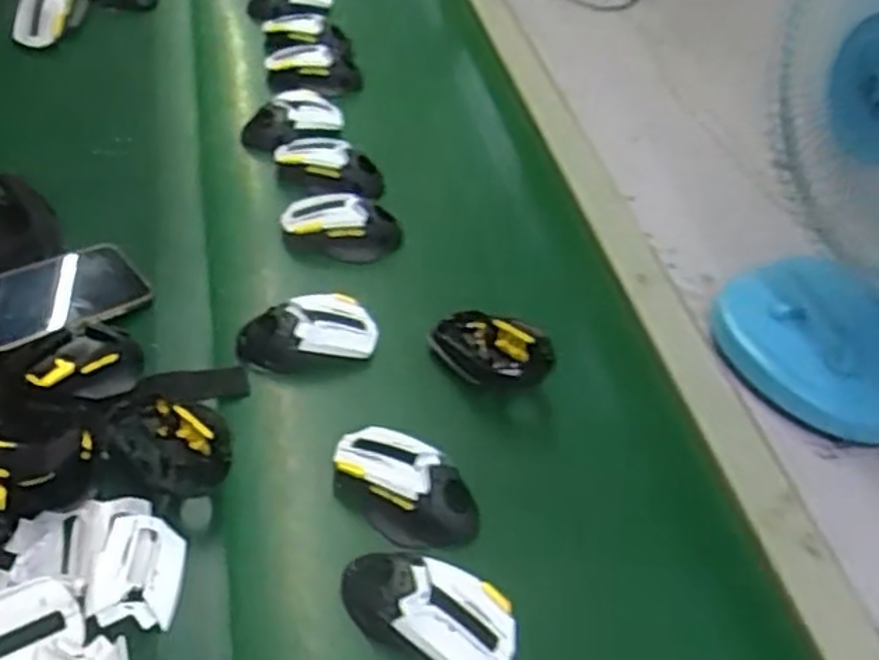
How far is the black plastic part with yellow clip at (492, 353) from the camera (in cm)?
78.1
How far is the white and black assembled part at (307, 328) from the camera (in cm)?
78.7
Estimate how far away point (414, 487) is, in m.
0.663
